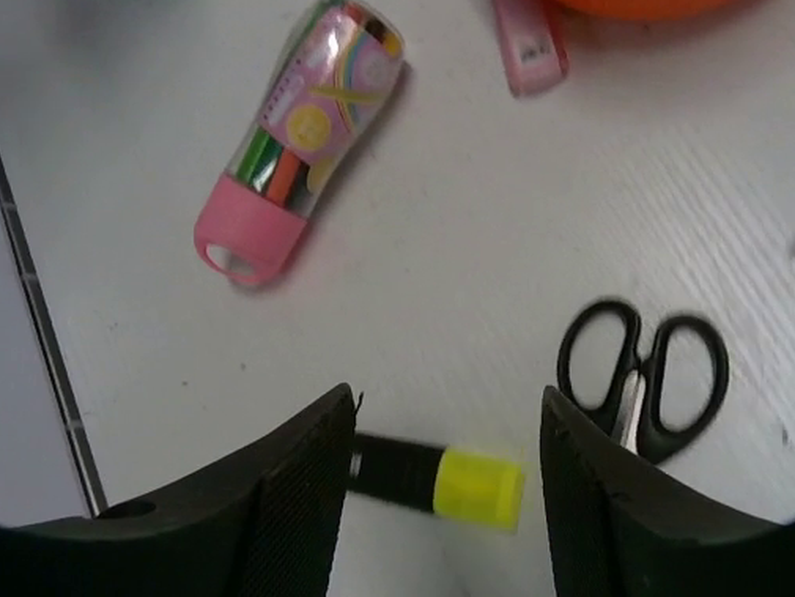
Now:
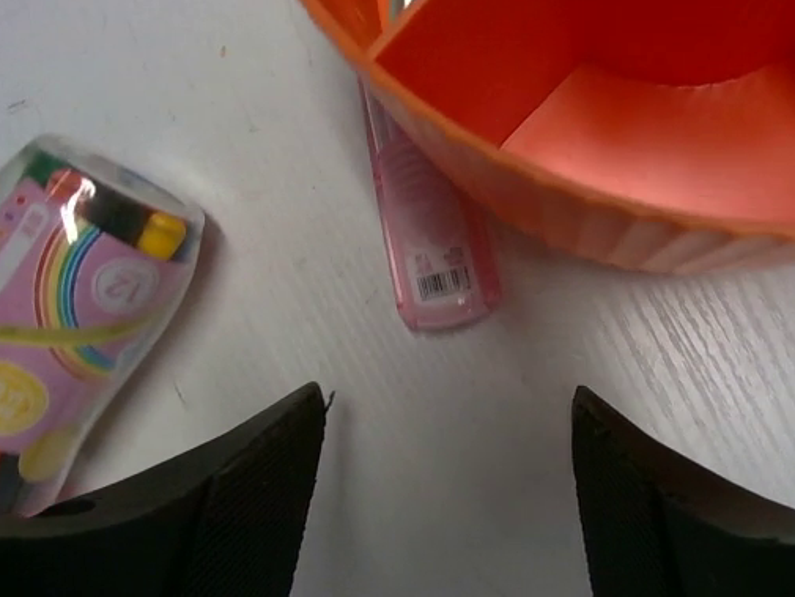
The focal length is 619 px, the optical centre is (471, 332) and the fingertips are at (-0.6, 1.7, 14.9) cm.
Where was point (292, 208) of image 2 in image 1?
[446, 46]
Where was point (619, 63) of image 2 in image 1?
out of view
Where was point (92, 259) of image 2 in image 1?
[364, 48]
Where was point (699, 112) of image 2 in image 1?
out of view
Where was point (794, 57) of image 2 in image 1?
out of view
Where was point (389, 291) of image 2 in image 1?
[501, 76]
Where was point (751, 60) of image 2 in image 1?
out of view
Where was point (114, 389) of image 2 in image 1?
[352, 140]
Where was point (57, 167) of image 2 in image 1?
[345, 0]
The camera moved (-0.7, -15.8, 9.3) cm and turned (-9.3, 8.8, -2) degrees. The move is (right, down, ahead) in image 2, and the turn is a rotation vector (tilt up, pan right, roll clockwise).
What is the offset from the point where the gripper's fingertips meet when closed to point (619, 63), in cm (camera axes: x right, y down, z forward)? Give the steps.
Match in image 1: out of view, so can't triangulate
Depth ≈ 14.0 cm
Right of the camera = (x − centre x) × depth ÷ focal length = (619 − 471) × 14.0 ÷ 619 = 3.3 cm
Down from the camera = (y − centre y) × depth ÷ focal length = (63 − 332) × 14.0 ÷ 619 = -6.1 cm
From the fingertips = (right, down, depth) − fingertips = (3.3, -6.1, 14.0) − (-0.6, 1.7, 14.9) = (3.9, -7.8, -0.9) cm
Between the fingers? no
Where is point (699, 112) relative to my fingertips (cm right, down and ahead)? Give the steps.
Match in image 1: out of view, so can't triangulate
Depth ≈ 14.2 cm
Right of the camera = (x − centre x) × depth ÷ focal length = (699 − 471) × 14.2 ÷ 619 = 5.2 cm
Down from the camera = (y − centre y) × depth ÷ focal length = (112 − 332) × 14.2 ÷ 619 = -5.0 cm
From the fingertips = (right, down, depth) − fingertips = (5.2, -5.0, 14.2) − (-0.6, 1.7, 14.9) = (5.8, -6.7, -0.7) cm
Between the fingers? no
